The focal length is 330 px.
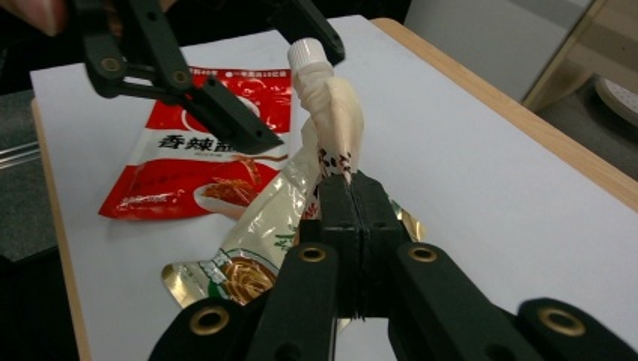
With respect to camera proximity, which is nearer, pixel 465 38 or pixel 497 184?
pixel 497 184

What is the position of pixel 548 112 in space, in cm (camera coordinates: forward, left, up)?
(153.6, -109.6, 32.9)

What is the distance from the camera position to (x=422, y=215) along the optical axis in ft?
1.036

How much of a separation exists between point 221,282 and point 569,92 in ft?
6.445

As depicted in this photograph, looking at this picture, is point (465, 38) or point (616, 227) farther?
point (465, 38)

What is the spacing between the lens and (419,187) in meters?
0.339

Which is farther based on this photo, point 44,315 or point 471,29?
point 471,29

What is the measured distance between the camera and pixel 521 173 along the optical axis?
0.368 metres

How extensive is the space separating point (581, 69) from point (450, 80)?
1428 millimetres

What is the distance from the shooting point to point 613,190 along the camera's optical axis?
39.3cm

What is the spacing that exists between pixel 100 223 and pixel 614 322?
1.431ft

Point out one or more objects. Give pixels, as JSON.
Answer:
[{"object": "cap", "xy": [306, 51]}]

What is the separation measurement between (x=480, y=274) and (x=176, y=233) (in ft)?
0.866

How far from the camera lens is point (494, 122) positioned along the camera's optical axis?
0.424m

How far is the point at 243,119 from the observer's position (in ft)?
0.454

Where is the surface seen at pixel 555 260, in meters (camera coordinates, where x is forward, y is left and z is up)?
(0.298, -0.220, -0.073)

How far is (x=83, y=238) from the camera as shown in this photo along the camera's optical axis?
0.264 meters

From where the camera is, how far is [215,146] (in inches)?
13.41
